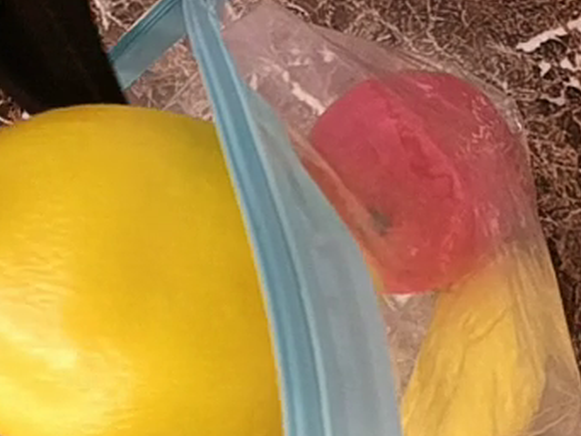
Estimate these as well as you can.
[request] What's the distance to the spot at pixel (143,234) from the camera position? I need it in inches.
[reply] approximately 3.0 inches
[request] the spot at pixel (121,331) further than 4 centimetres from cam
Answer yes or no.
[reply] yes
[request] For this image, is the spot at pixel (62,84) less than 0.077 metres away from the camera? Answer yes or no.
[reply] no
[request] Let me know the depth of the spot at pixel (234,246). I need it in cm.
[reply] approximately 7.8 centimetres
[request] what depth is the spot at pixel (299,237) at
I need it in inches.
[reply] approximately 2.9 inches
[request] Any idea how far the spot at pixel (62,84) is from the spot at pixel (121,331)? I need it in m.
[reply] approximately 0.057 metres
